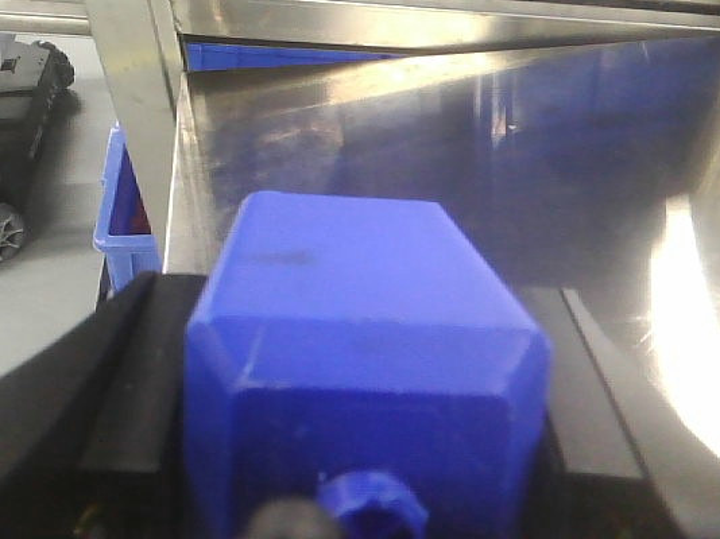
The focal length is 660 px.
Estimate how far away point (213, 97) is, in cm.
53.2
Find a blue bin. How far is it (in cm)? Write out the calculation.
Position in the image: (360, 351)
Opposite edges: (185, 364), (547, 370)
Apparent size = sqrt((547 - 185)^2 + (370 - 364)^2) = 362 px
True size: about 4.1 cm
Depth = focal length * true size / apparent size = 660 * 4.1 / 362 = 7.5 cm
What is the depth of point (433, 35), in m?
0.58
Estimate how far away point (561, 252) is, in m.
0.42
